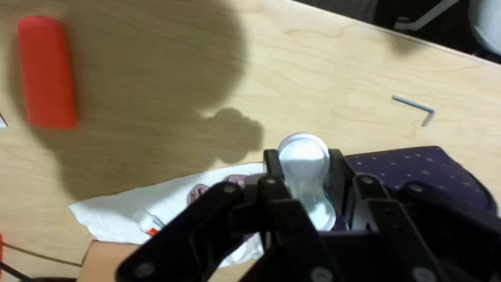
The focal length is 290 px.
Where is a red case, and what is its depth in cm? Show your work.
Position in the image: (45, 69)
Opposite edges: (39, 16), (53, 127)
Size in pixels = sqrt((53 - 39)^2 + (127 - 16)^2) = 112 px
True size ≈ 10.3 cm
Depth = focal length * true size / size in pixels = 290 * 10.3 / 112 = 26.7 cm
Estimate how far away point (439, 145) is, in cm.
35.6
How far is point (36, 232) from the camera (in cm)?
38.9
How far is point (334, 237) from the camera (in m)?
0.096
